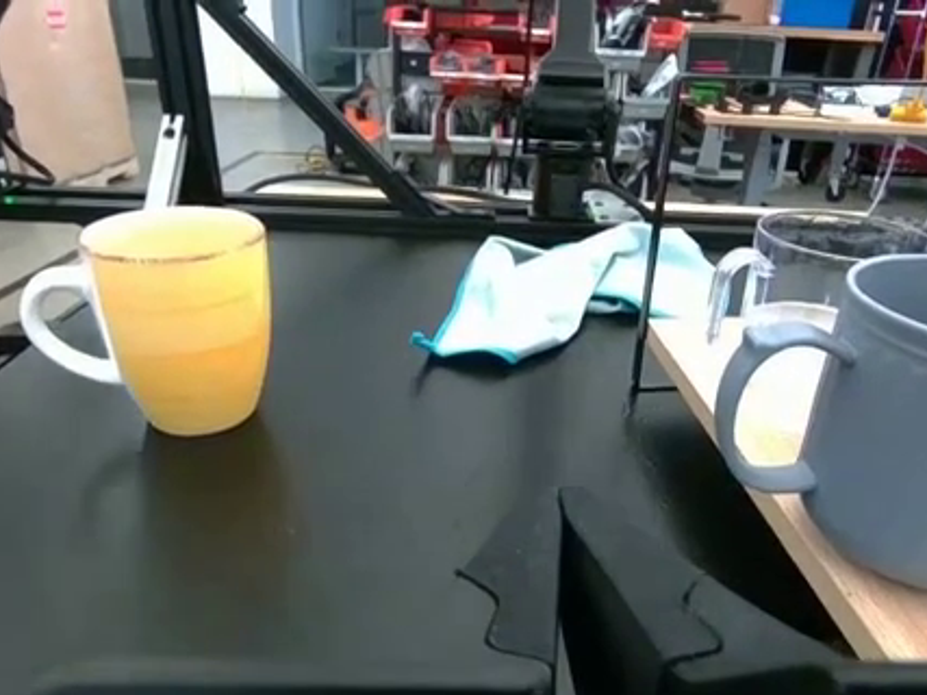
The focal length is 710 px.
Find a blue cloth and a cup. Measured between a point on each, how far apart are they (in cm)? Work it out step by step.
Blue cloth: pixel (528, 294), depth ~ 52.1 cm
Cup: pixel (170, 274), depth ~ 31.4 cm
Gap across the image ~ 17.4 cm
Depth gap = 52.1 - 31.4 = 20.7 cm
Total distance = sqrt(gap across the image**2 + depth gap**2) = sqrt(17.4**2 + 20.7**2) = 27.0 cm
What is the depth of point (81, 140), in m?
3.54
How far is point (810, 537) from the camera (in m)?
0.25
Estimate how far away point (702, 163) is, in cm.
292.9
